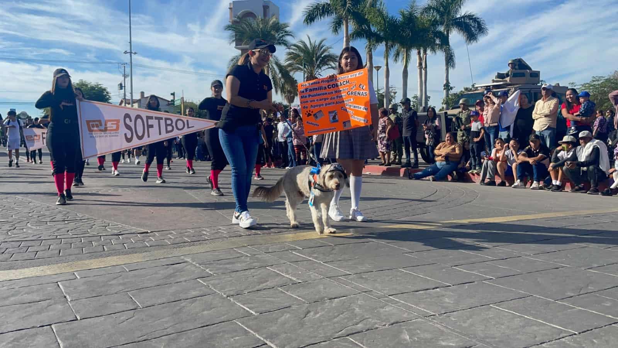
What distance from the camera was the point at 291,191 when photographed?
18.6 feet

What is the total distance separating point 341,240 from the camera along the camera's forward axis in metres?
4.97

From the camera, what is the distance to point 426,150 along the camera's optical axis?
16.7 m

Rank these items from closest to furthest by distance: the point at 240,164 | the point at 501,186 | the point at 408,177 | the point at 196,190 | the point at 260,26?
1. the point at 240,164
2. the point at 196,190
3. the point at 501,186
4. the point at 408,177
5. the point at 260,26

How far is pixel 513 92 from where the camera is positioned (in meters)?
13.1

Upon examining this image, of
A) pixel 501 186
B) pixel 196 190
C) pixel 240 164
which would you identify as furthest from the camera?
pixel 501 186

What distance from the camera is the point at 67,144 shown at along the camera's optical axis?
25.2 ft

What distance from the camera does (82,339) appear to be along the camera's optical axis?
255 centimetres

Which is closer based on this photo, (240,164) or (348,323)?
(348,323)

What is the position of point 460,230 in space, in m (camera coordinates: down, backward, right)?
(0.64, -5.53, 1.73)

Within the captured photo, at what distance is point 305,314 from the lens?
114 inches

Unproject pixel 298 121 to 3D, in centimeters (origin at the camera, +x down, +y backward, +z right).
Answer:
(-171, -1582, -33)

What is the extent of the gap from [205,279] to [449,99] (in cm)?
4504

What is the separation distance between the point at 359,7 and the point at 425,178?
1004 inches

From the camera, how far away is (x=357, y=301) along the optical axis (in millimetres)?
3105

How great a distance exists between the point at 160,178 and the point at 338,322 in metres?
9.11

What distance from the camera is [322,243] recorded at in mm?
4836

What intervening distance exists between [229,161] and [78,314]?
3040 mm

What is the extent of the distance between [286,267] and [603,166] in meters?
8.54

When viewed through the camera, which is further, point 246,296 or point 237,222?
point 237,222

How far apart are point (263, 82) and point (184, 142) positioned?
30.9 feet

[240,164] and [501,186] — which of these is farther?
[501,186]

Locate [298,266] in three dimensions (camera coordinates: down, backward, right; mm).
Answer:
(747, -3912, -82)
